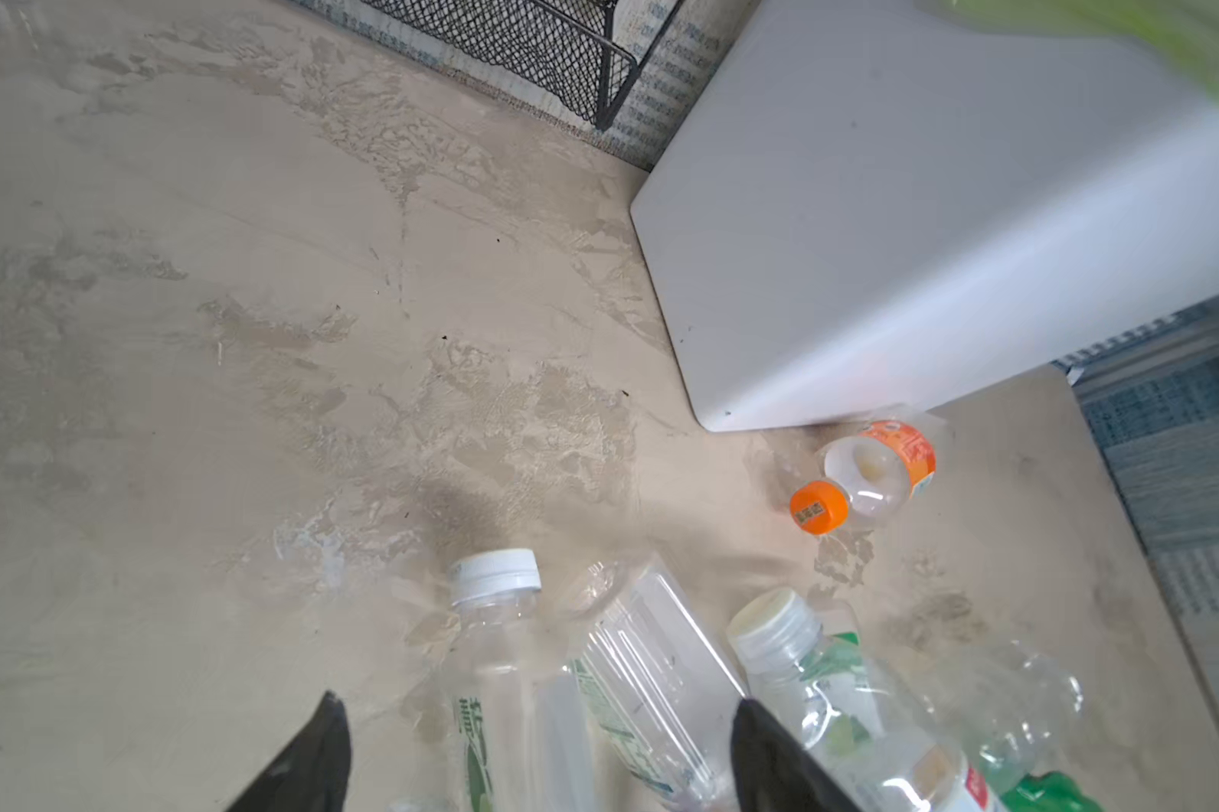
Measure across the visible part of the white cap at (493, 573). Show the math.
True size ≈ 3.7 cm
Edge pixels: (451, 582), (536, 565)
Apparent size = √((536 - 451)² + (582 - 565)²) = 87 px
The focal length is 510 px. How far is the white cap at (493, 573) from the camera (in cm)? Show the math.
Depth = focal length · true size / apparent size = 510 · 3.7 / 87 = 21.7 cm
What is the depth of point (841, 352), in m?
0.270
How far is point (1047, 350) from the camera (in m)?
0.334
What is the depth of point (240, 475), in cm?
23.9
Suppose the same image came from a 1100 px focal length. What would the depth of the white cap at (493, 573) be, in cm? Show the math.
Depth = focal length · true size / apparent size = 1100 · 3.7 / 87 = 46.8 cm
